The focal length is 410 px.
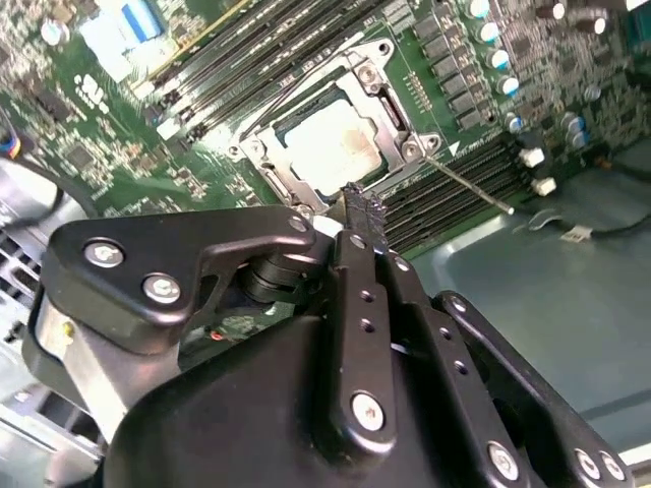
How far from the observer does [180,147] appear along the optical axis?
0.203 m

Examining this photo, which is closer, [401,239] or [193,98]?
[193,98]

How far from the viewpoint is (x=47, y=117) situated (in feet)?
0.694

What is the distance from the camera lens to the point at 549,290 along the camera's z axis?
19.0cm

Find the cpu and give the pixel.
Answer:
(331, 147)

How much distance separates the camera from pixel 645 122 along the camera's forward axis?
0.708 feet

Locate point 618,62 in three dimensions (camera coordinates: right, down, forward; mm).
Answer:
(148, -90, 200)

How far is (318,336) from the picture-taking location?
3.27 inches

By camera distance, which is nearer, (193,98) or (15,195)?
(193,98)

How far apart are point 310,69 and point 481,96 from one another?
0.089m

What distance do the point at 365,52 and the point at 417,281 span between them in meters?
0.129

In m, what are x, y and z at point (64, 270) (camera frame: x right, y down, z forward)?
(-0.042, 0.005, 0.065)

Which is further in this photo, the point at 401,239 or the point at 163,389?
the point at 401,239

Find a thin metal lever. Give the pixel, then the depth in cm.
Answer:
[470,183], 23.0 cm

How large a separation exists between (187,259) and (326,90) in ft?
0.482

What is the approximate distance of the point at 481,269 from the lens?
22.6cm

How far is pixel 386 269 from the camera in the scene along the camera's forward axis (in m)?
0.119

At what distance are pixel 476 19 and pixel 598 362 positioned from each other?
0.521ft

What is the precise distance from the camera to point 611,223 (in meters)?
0.195
